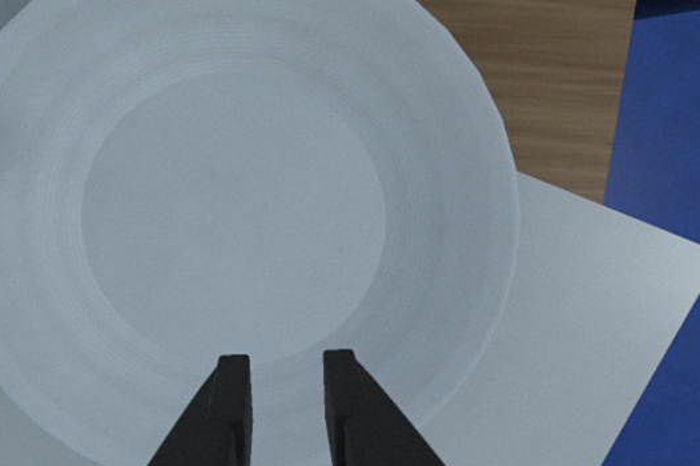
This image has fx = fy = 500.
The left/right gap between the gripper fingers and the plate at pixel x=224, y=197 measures 25 millimetres to the left.
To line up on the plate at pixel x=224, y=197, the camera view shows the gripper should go up.
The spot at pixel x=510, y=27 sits 170 millimetres from the gripper's fingertips.
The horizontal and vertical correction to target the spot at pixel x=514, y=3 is 96 millimetres to the right and 106 millimetres up.
